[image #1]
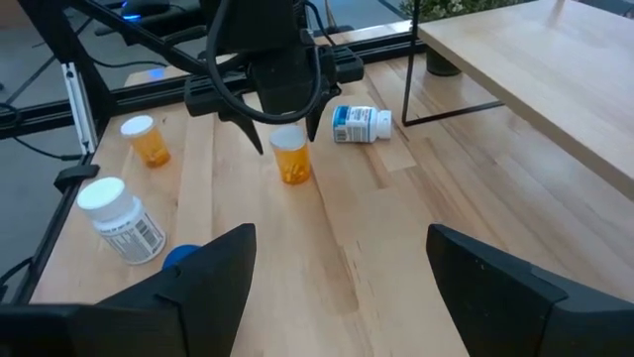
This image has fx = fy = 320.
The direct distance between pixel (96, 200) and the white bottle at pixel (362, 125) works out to 13 inches.
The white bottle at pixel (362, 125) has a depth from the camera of 18 inches.
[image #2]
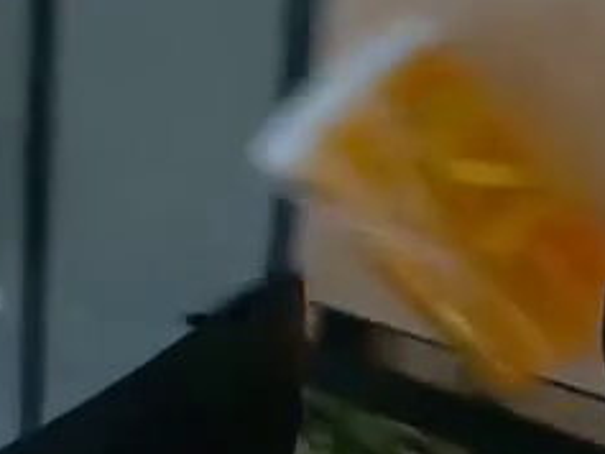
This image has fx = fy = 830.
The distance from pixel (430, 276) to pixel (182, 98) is 50 inches.
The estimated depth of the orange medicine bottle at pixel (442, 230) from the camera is 6 inches.
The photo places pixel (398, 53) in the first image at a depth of 26 inches.
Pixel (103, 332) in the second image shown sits 64 inches from the camera.
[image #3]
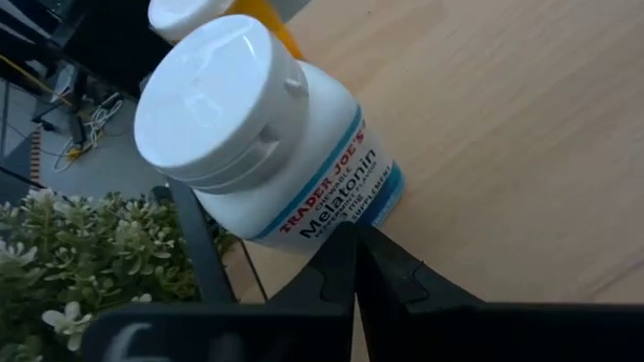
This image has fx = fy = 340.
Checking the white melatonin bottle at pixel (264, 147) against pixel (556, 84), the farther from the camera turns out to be pixel (556, 84).
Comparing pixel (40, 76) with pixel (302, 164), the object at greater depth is pixel (40, 76).
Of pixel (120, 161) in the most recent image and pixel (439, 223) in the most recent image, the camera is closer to pixel (439, 223) in the most recent image.
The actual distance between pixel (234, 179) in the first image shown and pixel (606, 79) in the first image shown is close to 16 inches.
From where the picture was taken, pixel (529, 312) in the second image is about 6 inches away.
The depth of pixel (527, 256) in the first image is 13 inches.
